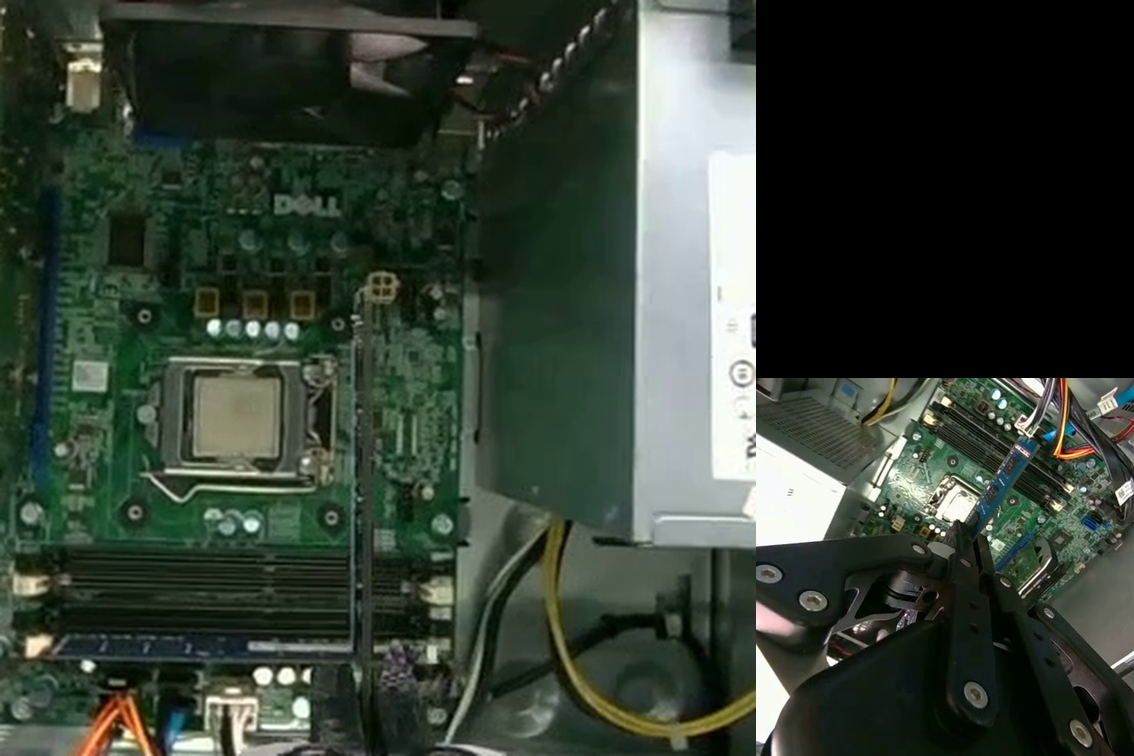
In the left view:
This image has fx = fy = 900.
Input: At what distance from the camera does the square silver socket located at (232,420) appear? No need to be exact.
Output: I'd say 13 in.
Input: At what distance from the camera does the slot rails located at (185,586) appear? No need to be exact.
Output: I'd say 13 in.
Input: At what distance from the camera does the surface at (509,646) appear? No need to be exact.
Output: I'd say 14 in.
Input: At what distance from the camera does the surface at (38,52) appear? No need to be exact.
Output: I'd say 12 in.
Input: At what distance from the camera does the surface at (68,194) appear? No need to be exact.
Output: I'd say 13 in.
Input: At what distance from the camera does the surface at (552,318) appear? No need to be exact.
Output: I'd say 11 in.
